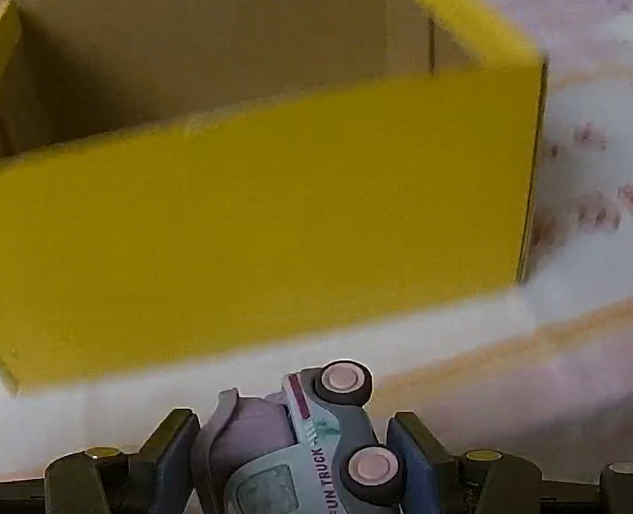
far object the surface at (610, 254) vs the open yellow cardboard box at (242, 216) = The surface at (610, 254).
camera proximity the surface at (141, 117) vs the surface at (478, 87) = The surface at (478, 87).
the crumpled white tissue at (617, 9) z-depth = No crumpled white tissue in view.
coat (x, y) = No coat in this image.
depth order the surface at (302, 400) vs the surface at (596, 301) - farther = The surface at (596, 301).
